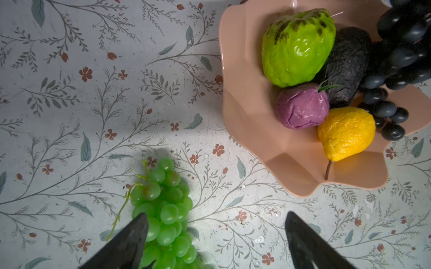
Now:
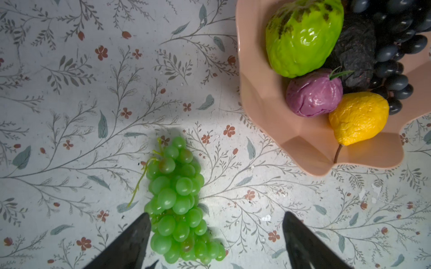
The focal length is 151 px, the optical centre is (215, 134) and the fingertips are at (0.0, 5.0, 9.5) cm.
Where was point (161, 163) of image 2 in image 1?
[146, 189]
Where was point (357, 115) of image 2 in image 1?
[344, 131]
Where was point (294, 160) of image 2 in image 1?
[278, 179]
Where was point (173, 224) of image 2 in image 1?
[157, 255]
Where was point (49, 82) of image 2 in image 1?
[29, 104]
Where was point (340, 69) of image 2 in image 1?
[328, 82]
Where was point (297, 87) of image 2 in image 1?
[287, 97]
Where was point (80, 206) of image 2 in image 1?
[59, 235]
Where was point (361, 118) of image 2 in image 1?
[348, 134]
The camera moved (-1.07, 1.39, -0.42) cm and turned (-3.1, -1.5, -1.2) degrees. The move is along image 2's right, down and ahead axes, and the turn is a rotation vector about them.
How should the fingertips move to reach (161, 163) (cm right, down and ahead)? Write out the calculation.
Match in image 1: (146, 189)
Lens distortion: small, but non-square pixels can throw off triangulation
Estimated depth ≈ 16.8 cm
Right of the camera ≈ -5.9 cm
Down from the camera ≈ 3.1 cm
From the fingertips = (right, down, depth) − fingertips = (-5.9, 3.1, 16.8) − (0.0, 5.0, 9.5) = (-5.9, -1.9, 7.3) cm
Between the fingers? no
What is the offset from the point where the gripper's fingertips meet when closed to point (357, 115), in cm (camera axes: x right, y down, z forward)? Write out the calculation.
Match in image 1: (344, 131)
Lens distortion: small, but non-square pixels can throw off triangulation
Estimated depth ≈ 16.6 cm
Right of the camera ≈ 15.7 cm
Down from the camera ≈ -1.9 cm
From the fingertips = (right, down, depth) − fingertips = (15.7, -1.9, 16.6) − (0.0, 5.0, 9.5) = (15.7, -6.9, 7.1) cm
Between the fingers? no
